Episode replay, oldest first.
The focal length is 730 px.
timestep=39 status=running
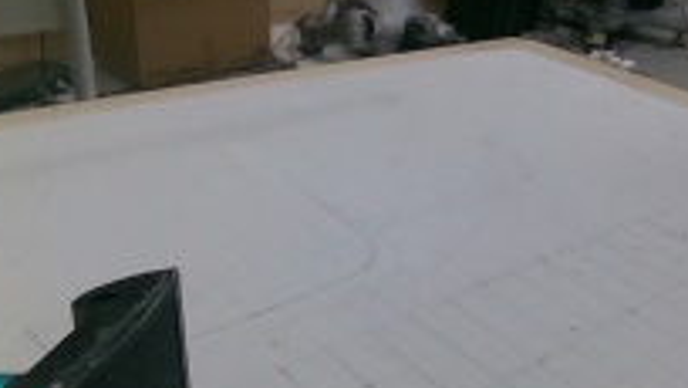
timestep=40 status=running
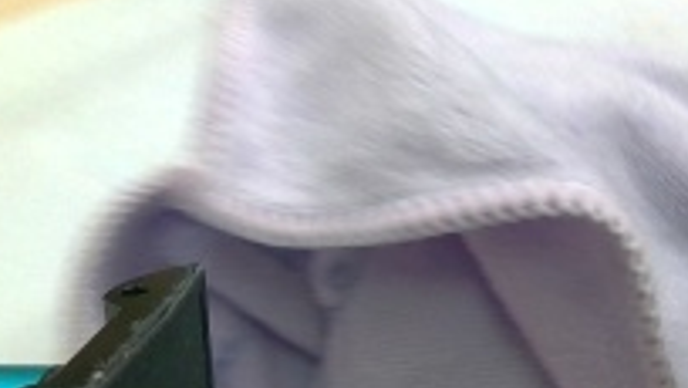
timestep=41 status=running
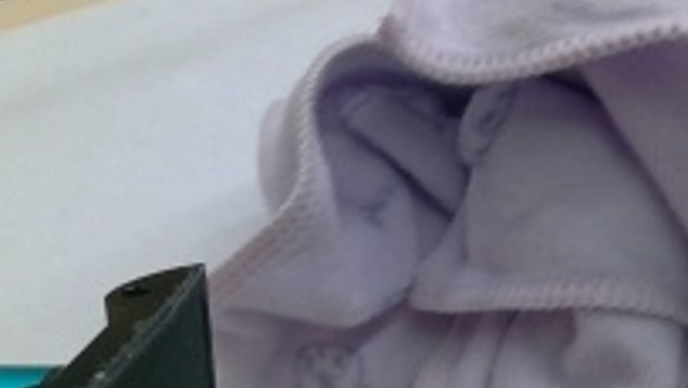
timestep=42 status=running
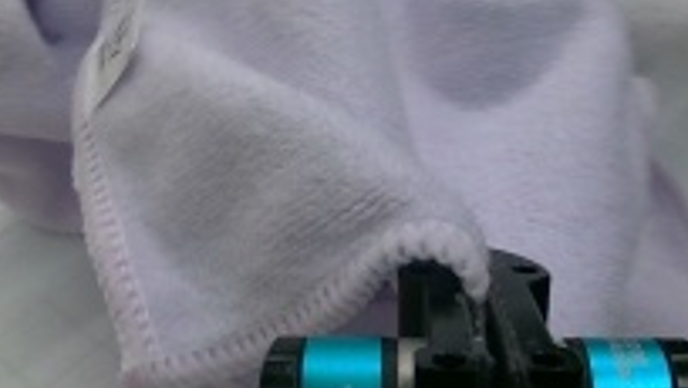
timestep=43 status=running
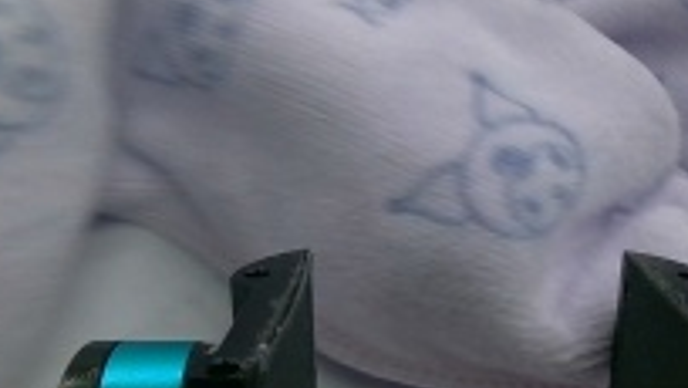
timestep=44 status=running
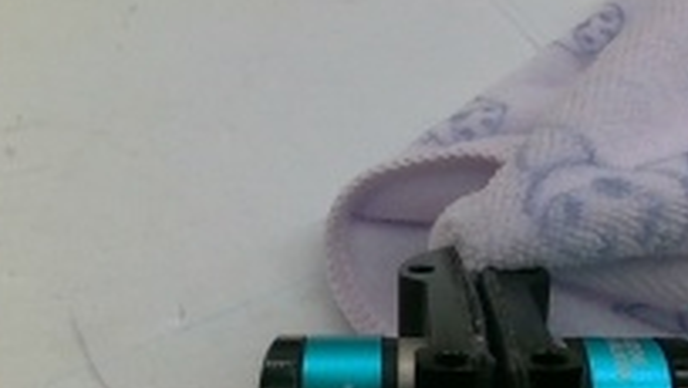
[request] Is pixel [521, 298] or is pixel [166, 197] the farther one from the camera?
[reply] pixel [166, 197]
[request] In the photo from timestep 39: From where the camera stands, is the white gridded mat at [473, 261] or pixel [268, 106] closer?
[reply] white gridded mat at [473, 261]
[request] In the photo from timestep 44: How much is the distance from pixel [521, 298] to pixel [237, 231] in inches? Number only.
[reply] 4.0
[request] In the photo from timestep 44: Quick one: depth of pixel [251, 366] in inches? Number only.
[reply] 6.3
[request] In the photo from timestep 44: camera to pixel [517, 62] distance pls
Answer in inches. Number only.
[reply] 8.6
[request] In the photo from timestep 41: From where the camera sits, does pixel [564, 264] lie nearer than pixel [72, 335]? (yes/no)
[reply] Yes
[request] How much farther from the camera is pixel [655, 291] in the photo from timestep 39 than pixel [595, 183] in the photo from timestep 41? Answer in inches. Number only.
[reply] 6.2
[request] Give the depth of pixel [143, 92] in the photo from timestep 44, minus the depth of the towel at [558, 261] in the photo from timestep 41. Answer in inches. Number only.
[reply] 2.6
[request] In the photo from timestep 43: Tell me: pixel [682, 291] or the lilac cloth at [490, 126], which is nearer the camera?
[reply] pixel [682, 291]
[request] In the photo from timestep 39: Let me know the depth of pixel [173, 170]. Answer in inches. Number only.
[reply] 15.3
